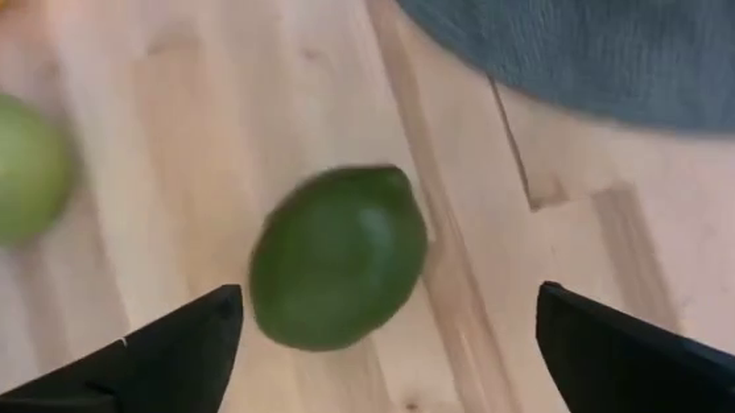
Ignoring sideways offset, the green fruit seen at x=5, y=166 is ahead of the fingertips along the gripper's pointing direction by 4.3 inches.
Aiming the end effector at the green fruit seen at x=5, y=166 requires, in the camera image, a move up.
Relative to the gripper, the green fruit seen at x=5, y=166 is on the left.
